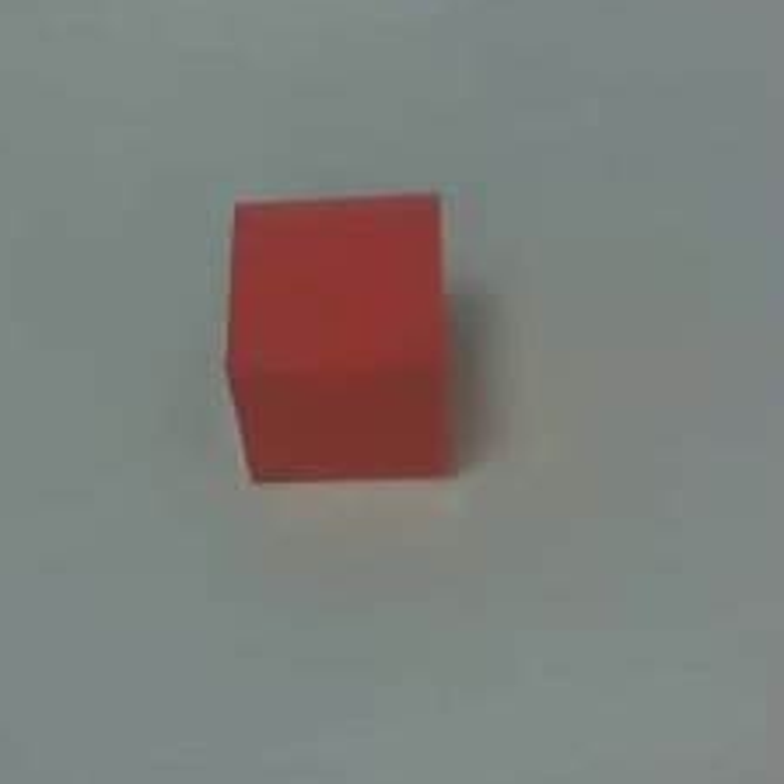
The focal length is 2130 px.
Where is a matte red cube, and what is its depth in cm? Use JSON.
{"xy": [344, 334], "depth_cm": 39.6}
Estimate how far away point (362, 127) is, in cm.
48.1
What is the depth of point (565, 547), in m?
0.406
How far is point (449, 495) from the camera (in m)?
0.418
